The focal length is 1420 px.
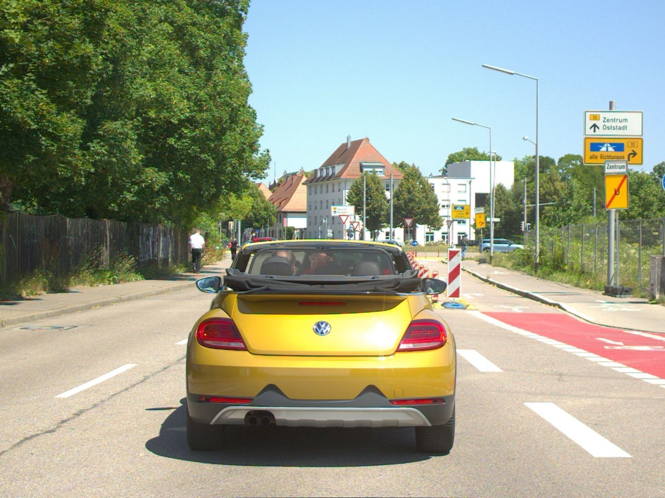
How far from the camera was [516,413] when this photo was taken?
12.4 m

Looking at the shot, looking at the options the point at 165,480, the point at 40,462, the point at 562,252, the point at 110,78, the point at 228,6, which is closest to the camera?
the point at 165,480

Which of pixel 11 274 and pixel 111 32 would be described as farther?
pixel 11 274

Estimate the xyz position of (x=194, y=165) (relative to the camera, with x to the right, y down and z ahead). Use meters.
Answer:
(-4.60, -2.76, 47.41)

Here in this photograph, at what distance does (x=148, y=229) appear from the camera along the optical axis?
1959 inches

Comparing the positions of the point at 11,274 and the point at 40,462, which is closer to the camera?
the point at 40,462

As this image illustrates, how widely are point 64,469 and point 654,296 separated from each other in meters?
28.1

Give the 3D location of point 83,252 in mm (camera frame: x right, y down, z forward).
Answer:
(-7038, 89, 40352)

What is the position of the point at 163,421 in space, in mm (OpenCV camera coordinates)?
(-1387, 1406, 11721)

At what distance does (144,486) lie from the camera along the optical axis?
8765 mm

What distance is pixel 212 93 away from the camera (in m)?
46.7

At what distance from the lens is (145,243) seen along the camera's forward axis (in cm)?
4968

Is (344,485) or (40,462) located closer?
(344,485)

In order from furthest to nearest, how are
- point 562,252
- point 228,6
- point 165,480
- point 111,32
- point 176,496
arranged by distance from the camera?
point 562,252 > point 228,6 > point 111,32 > point 165,480 > point 176,496

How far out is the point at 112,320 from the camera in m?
26.8

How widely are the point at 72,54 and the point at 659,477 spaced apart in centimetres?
1987

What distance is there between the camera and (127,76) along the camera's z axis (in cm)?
3385

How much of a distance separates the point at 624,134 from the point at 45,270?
15.7 m

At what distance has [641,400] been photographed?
13560 mm

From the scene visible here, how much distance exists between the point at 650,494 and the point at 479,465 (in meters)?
1.40

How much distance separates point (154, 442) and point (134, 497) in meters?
2.27

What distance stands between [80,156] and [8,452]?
17.7m

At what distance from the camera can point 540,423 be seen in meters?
11.7
